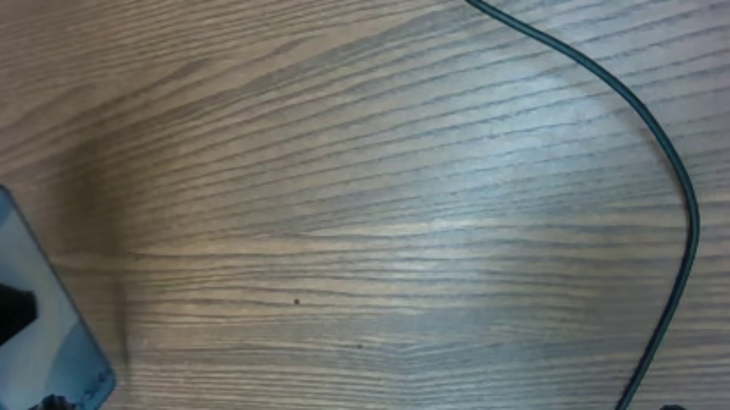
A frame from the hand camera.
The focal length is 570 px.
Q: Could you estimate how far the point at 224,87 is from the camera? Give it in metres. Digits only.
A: 0.373
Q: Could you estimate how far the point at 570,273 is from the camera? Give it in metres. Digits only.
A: 0.313
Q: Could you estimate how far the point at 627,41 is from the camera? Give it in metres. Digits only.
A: 0.298
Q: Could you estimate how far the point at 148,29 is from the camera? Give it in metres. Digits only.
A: 0.389
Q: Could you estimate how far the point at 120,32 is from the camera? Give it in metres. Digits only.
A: 0.396
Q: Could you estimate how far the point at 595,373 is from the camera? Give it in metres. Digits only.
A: 0.311
